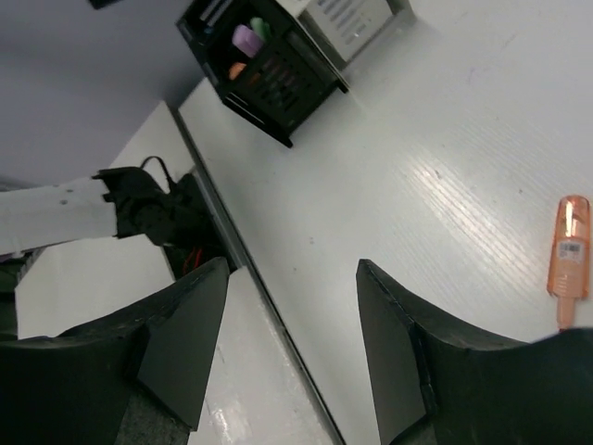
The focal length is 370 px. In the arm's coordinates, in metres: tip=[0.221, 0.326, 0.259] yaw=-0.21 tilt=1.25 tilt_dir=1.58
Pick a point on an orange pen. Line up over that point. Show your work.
Orange pen: pixel (569, 261)
Going straight down, the gripper lands at: (439, 308)
Offset right in the picture ≈ 0.107 m
Offset up in the picture ≈ 0.031 m
Picture right, in the arm's axes = (cos(yaw), sin(yaw)) = (cos(-0.21), sin(-0.21)) = (0.978, -0.208)
Picture up, in the arm's axes = (-sin(yaw), cos(yaw)) = (0.208, 0.978)
Move = offset right · picture right + offset up · picture up = 0.107 · (0.978, -0.208) + 0.031 · (0.208, 0.978) = (0.111, 0.008) m
New position = tip + move = (0.221, 0.326) + (0.111, 0.008) = (0.332, 0.334) m
Distance to move = √(0.111² + 0.008²) = 0.111 m
Already lined up (within 0.02 m)? 0.111 ≥ 0.02, so no
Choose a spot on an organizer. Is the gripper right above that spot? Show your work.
Organizer: pixel (283, 83)
Going straight down, the gripper lands at: (439, 308)
Offset right in the picture ≈ -0.129 m
Offset up in the picture ≈ 0.253 m
Picture right, in the arm's axes = (cos(yaw), sin(yaw)) = (cos(-0.21), sin(-0.21)) = (0.978, -0.208)
Picture up, in the arm's axes = (-sin(yaw), cos(yaw)) = (0.208, 0.978)
Move = offset right · picture right + offset up · picture up = -0.129 · (0.978, -0.208) + 0.253 · (0.208, 0.978) = (-0.074, 0.274) m
New position = tip + move = (0.221, 0.326) + (-0.074, 0.274) = (0.147, 0.600) m
Distance to move = √((-0.074)² + 0.274²) = 0.284 m
Lined up (within 0.02 m)? 0.284 ≥ 0.02, so no
